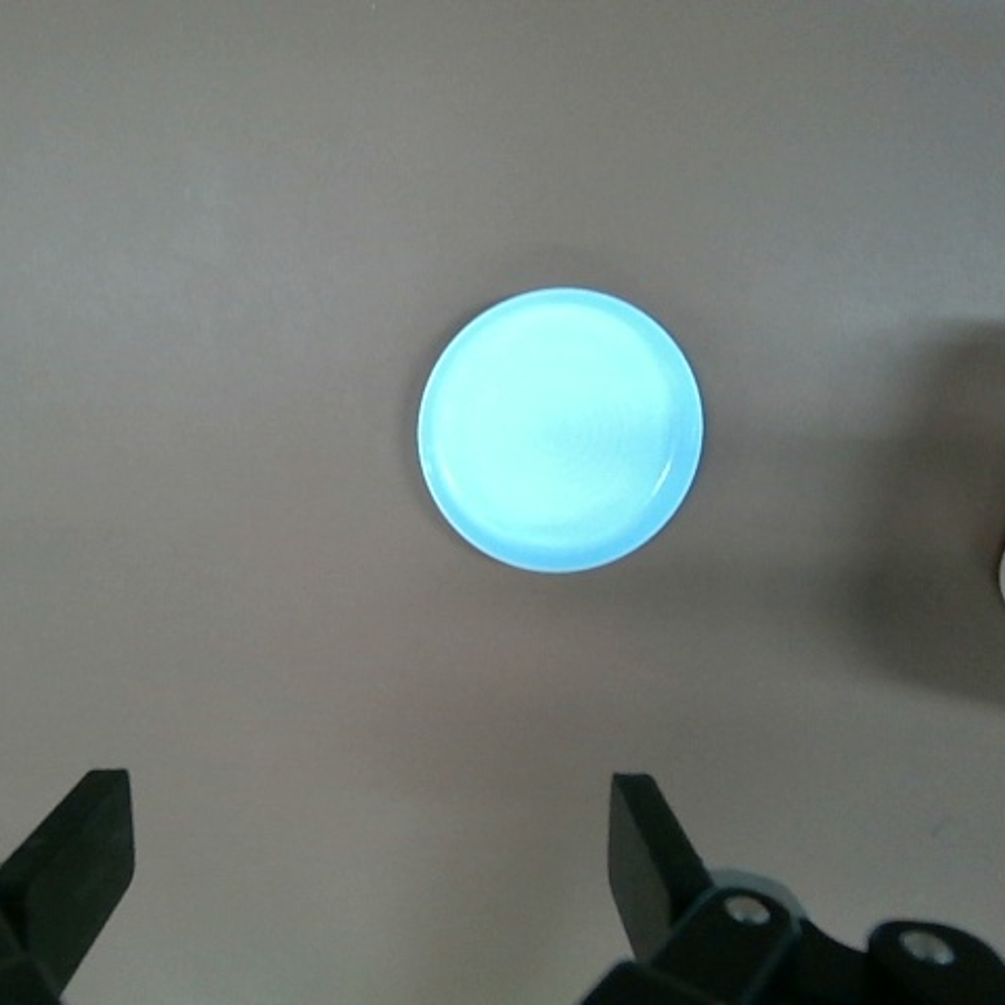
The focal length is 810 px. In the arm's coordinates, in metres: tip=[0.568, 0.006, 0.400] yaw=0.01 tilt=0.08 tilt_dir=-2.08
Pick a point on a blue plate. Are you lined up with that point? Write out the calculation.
Blue plate: at (562, 430)
Spot straight below the gripper: (429, 510)
Offset right in the image ≈ 0.090 m
Offset up in the image ≈ 0.054 m
Image right, in the arm's axes = (cos(yaw), sin(yaw)) = (cos(0.01), sin(0.01)) = (1.000, 0.010)
Image up, in the arm's axes = (-sin(yaw), cos(yaw)) = (-0.010, 1.000)
Move = offset right × image right + offset up × image up = 0.090 × (1.000, 0.010) + 0.054 × (-0.010, 1.000) = (0.089, 0.055) m
Target = tip + move = (0.568, 0.006) + (0.089, 0.055) = (0.657, 0.061) m
Length of the move = √(0.089² + 0.055²) = 0.105 m
Lined up (within 0.02 m)? 0.105 ≥ 0.02, so no
